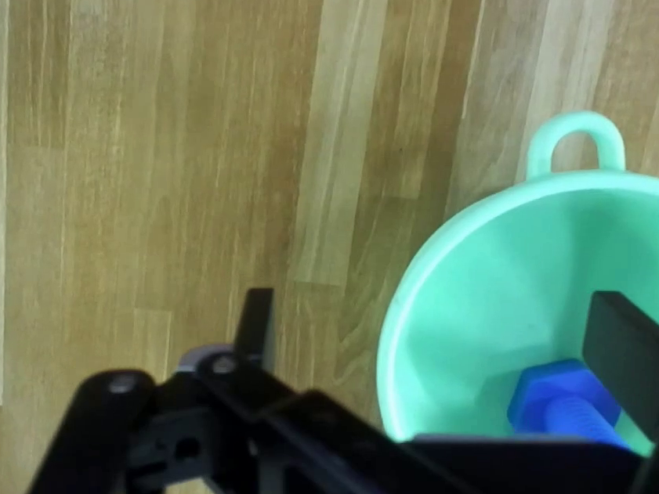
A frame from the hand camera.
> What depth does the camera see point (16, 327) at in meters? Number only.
0.282
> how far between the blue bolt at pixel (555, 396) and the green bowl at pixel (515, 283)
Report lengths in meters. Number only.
0.055
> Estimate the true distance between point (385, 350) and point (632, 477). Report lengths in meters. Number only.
0.143
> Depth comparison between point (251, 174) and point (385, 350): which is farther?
point (251, 174)
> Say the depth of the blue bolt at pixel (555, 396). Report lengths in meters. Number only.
0.268
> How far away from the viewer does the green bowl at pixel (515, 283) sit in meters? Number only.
0.274
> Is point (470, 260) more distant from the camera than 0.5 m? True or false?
False
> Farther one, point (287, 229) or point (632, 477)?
point (287, 229)
